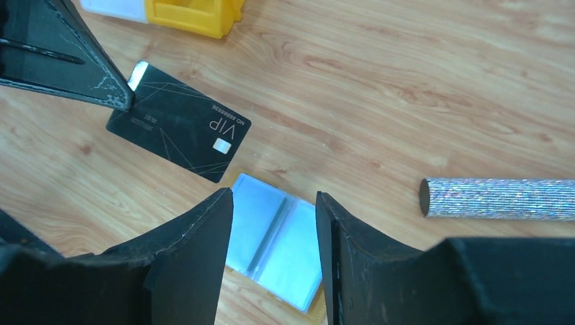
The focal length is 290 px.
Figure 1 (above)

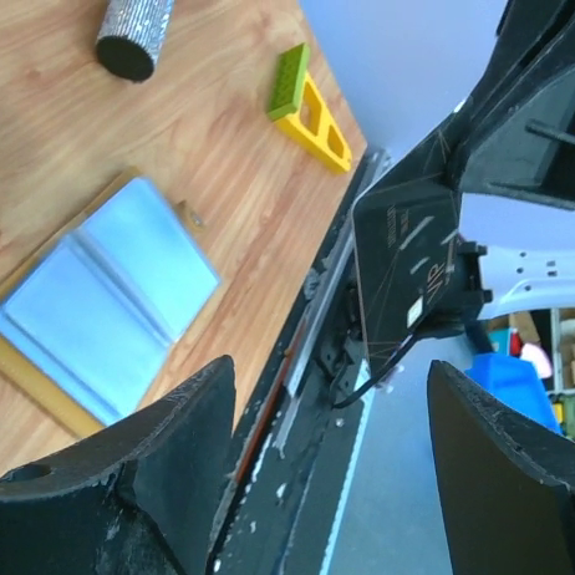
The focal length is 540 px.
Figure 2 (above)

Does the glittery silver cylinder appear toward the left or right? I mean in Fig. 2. Left
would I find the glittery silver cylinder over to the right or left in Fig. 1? Right
